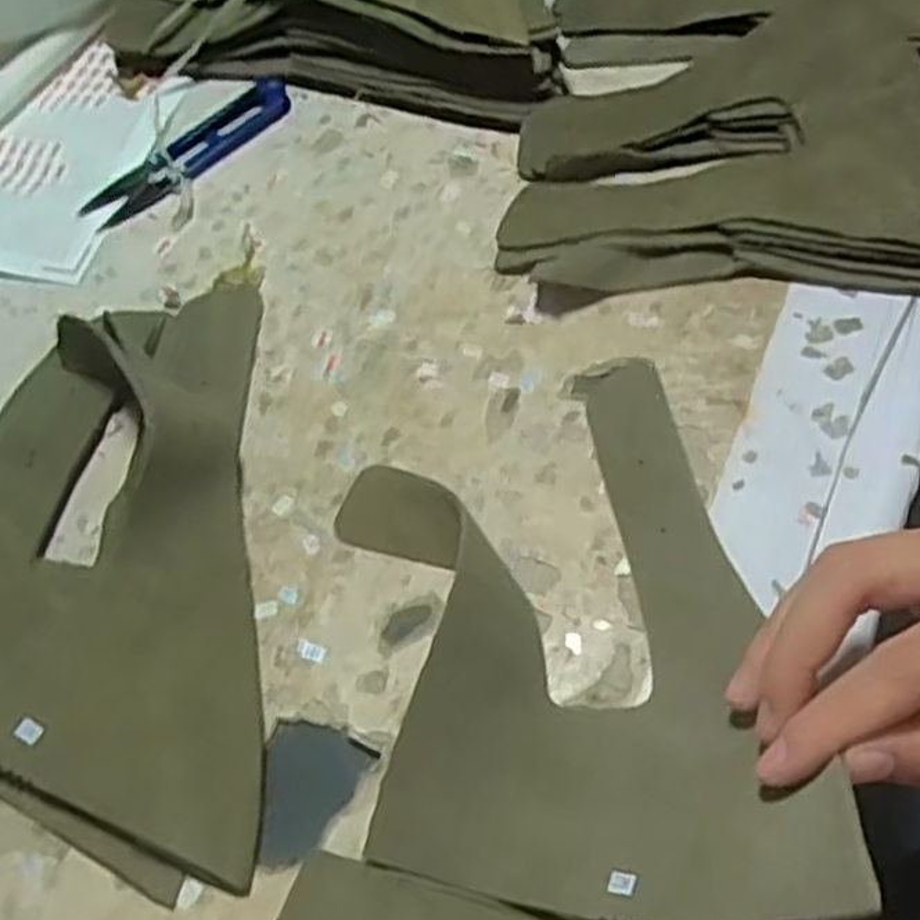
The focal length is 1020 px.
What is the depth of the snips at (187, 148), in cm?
45.2
